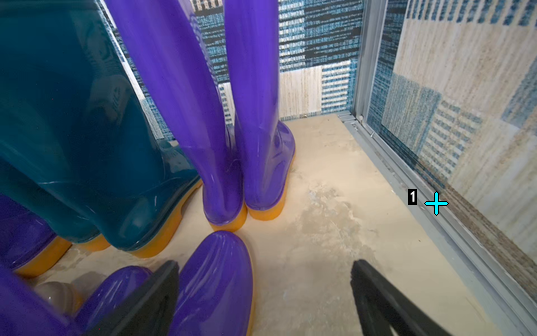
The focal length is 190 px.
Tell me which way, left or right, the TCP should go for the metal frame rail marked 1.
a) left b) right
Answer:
b
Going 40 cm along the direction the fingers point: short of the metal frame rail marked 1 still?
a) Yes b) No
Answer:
b
